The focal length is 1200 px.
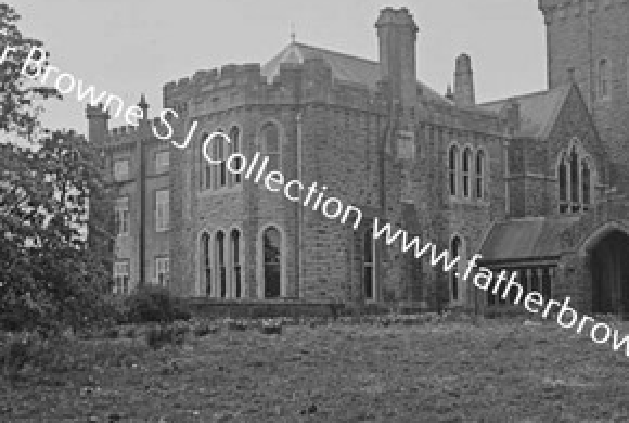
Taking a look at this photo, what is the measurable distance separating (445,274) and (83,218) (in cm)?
2270

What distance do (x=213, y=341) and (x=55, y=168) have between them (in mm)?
5353

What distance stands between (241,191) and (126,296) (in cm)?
865

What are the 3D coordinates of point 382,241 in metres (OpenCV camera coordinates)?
(2.35, 1.04, 41.19)

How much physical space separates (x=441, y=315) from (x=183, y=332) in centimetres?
1199

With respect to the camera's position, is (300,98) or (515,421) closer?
(515,421)

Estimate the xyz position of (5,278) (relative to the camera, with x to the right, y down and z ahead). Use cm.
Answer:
(-532, 116, 2093)

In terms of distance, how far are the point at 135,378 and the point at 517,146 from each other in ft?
96.9

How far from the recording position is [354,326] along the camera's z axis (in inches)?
1193

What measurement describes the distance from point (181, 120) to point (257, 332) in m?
16.4

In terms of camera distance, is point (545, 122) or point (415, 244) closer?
point (415, 244)

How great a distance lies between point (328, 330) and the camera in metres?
28.4

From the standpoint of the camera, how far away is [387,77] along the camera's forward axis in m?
42.3

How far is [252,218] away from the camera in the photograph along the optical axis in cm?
3947

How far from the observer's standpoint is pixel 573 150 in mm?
50096

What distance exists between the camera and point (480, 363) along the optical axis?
21.6 m

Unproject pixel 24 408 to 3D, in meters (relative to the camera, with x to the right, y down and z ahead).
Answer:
(-4.26, 2.91, 17.89)

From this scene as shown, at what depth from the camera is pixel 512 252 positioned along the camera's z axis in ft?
145

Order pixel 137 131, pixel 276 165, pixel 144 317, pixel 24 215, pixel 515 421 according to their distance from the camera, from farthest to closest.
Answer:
1. pixel 137 131
2. pixel 276 165
3. pixel 144 317
4. pixel 24 215
5. pixel 515 421

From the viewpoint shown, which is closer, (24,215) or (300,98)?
(24,215)

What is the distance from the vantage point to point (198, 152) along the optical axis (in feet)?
136

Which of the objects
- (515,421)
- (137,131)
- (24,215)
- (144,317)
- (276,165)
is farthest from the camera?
(137,131)

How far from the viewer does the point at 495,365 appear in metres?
21.2
